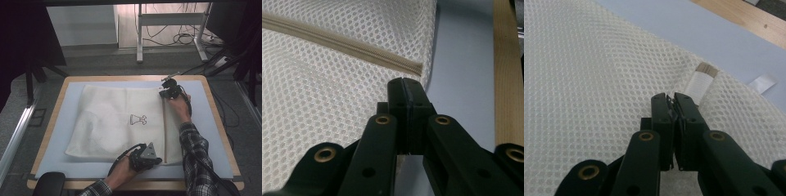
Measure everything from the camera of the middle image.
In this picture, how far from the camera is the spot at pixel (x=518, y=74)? Somewhere near 14.8 centimetres.
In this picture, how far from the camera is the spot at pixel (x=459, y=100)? Somewhere near 12.0 centimetres.
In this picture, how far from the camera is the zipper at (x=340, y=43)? Somewhere near 13.2 centimetres.
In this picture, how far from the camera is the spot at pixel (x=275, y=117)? Somewhere near 10.7 centimetres.
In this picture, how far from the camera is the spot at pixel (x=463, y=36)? Somewhere near 14.8 centimetres.
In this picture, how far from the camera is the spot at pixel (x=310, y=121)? Somewhere near 10.7 centimetres.
